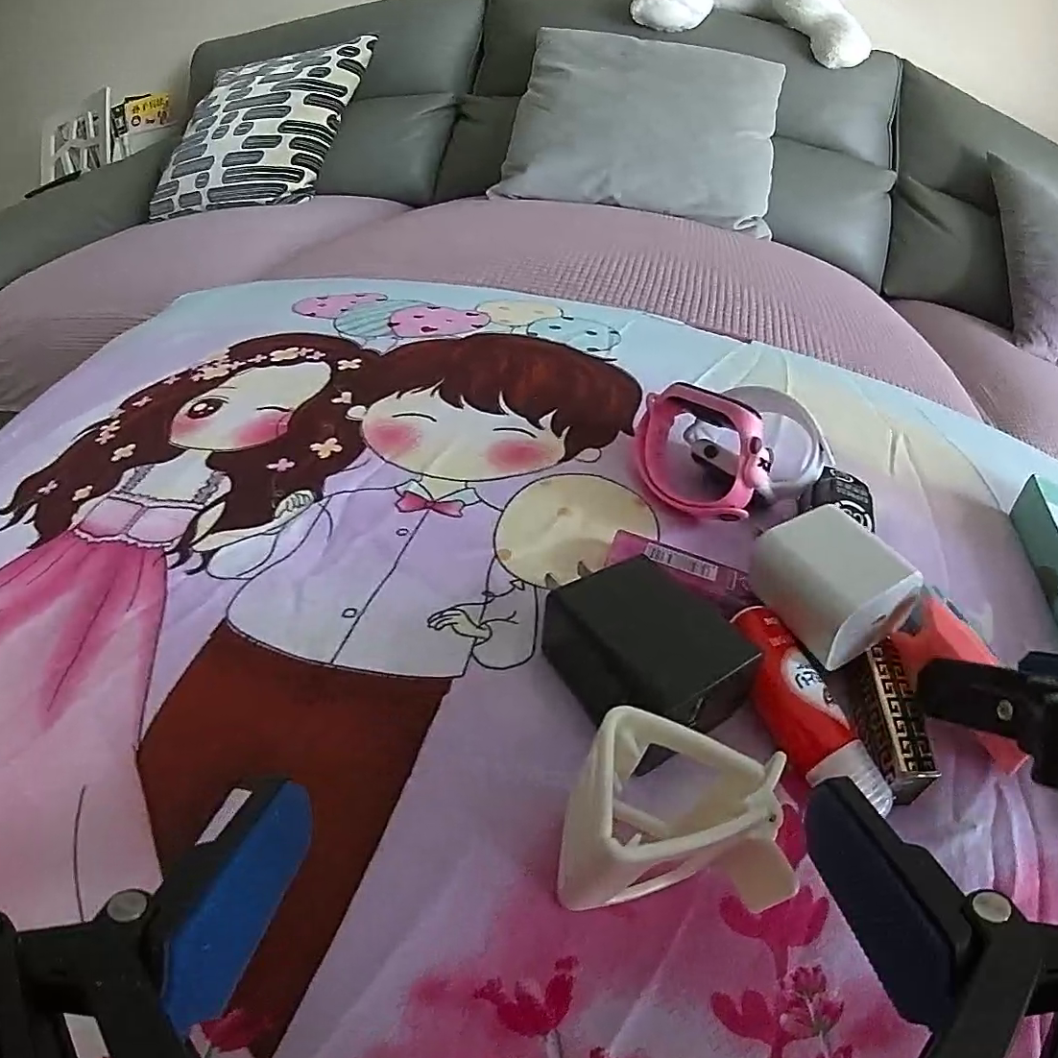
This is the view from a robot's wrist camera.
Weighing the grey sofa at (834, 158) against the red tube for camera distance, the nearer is the red tube.
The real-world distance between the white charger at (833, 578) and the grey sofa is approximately 101.4 cm.
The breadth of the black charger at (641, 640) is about 4.7 cm.
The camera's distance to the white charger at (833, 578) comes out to 16.1 cm.
